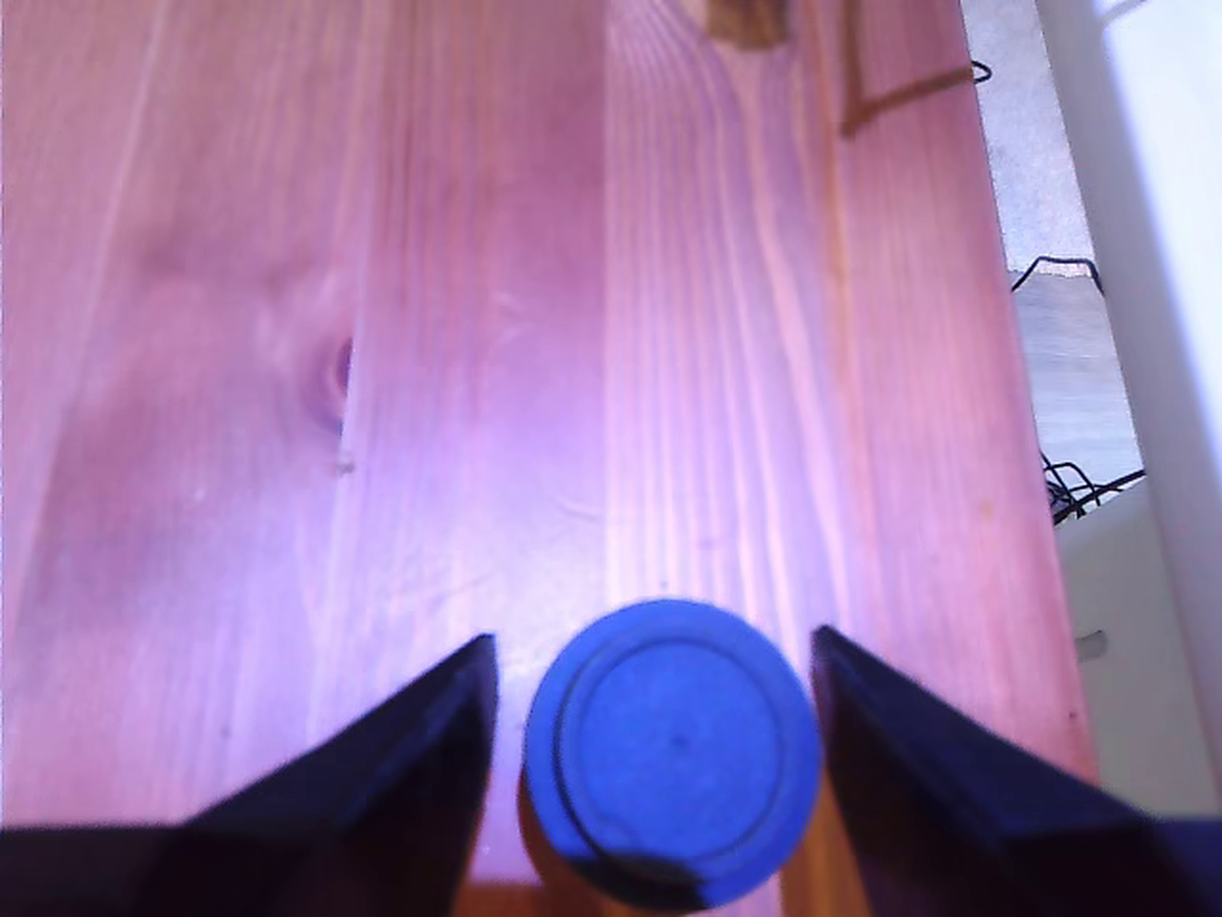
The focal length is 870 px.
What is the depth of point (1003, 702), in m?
0.153
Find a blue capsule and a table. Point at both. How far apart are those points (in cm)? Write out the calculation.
Blue capsule: pixel (673, 751), depth ≈ 10.3 cm
Table: pixel (382, 383), depth ≈ 15.8 cm
Offset across the image ≈ 6.9 cm
Depth offset = 15.8 - 10.3 = 5.5 cm
Total distance = √(offset across the image² + depth offset²) = √(6.9² + 5.5²) = 8.8 cm
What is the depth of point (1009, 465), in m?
0.169
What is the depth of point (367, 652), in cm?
14.2
